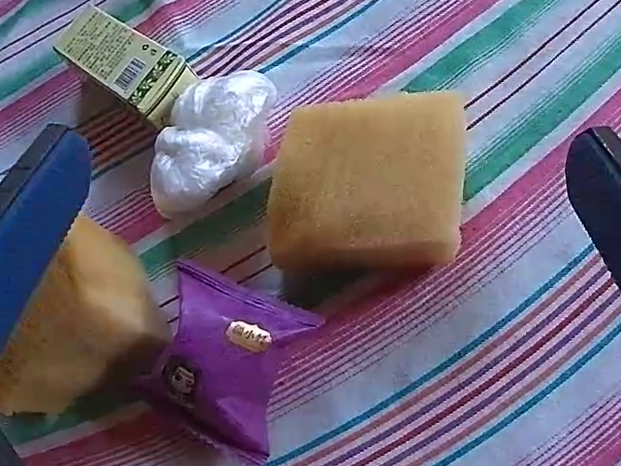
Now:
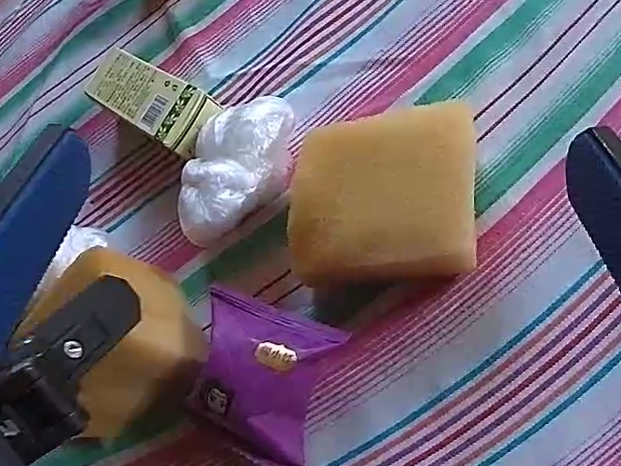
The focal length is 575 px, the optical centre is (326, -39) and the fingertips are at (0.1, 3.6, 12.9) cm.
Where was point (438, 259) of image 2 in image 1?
[421, 247]
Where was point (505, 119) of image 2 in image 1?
[485, 118]
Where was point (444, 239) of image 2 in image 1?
[429, 228]
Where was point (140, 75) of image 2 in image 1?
[116, 36]
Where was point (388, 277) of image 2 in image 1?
[364, 263]
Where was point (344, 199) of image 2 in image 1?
[331, 180]
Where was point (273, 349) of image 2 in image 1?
[246, 329]
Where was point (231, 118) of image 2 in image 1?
[213, 89]
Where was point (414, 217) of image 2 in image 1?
[401, 203]
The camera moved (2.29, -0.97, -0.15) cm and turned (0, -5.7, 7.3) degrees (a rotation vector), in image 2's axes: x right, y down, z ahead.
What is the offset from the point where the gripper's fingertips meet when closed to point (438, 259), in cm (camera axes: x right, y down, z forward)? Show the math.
In image 1: (421, 247)
Lens distortion: noticeable, but triangulation still works here
Without the rotation = (421, 247) rotated by (0, 5.7, -7.3) degrees = (518, 236)
Shift in x = 518 - 438 = 80 px
Pixels from centre = 518 - 326 = 192 px
Depth = (focal length × move right - pixels from centre × move ahead) / shift = (575 × 2.29 - 192 × (-0.15)) / 80 = (1316.75 - (-28.8)) / 80 = 1345.55 / 80 = 16.8 cm
Right of the camera ≈ 3.7 cm
Down from the camera ≈ 9.7 cm
From the fingertips = (right, down, depth) - fingertips = (3.7, 9.7, 16.8) - (0.1, 3.6, 12.9) = (3.6, 6.1, 3.9) cm
If I closed now, would that point be between the fingertips? no
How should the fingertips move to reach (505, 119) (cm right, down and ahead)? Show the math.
In image 1: (485, 118)
Lens distortion: noticeable, but triangulation still works here
Without the rotation = (485, 118) rotated by (0, 5.7, -7.3) degrees = (568, 98)
Shift in x = 568 - 505 = 63 px
Pixels from centre = 568 - 326 = 242 px
Depth = (focal length × move right - pixels from centre × move ahead) / shift = (575 × 2.29 - 242 × (-0.15)) / 63 = (1316.75 - (-36.3)) / 63 = 1353.05 / 63 = 21.5 cm
Right of the camera ≈ 7.1 cm
Down from the camera ≈ 6.3 cm
From the fingertips = (right, down, depth) - fingertips = (7.1, 6.3, 21.5) - (0.1, 3.6, 12.9) = (7.0, 2.7, 8.6) cm
If I closed now, would that point be between the fingertips? no
